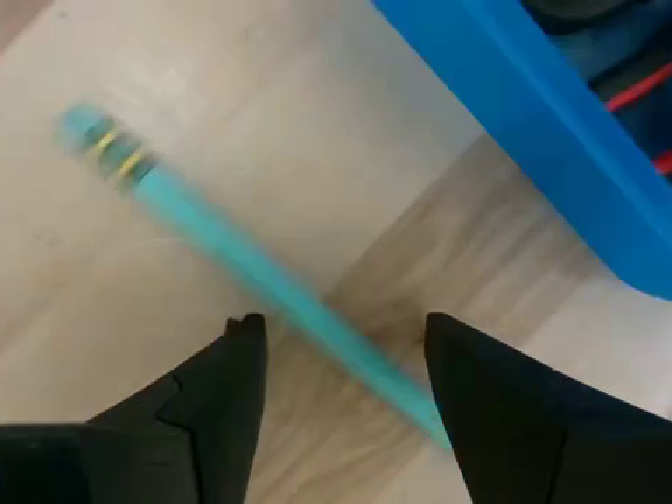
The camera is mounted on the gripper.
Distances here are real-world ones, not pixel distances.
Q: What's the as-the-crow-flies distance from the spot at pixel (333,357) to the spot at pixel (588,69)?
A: I get 9.2 cm.
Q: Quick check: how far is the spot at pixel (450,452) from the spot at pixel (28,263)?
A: 12.0 cm or so.
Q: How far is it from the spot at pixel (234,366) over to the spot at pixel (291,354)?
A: I'd say 4.0 cm.
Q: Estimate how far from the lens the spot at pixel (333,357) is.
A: 11.8 cm, roughly.
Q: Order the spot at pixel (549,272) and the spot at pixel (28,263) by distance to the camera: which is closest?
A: The spot at pixel (28,263) is in front.
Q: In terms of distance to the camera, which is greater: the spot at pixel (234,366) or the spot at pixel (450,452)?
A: That would be the spot at pixel (450,452).
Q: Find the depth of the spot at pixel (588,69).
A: The spot at pixel (588,69) sits about 11.0 cm away.
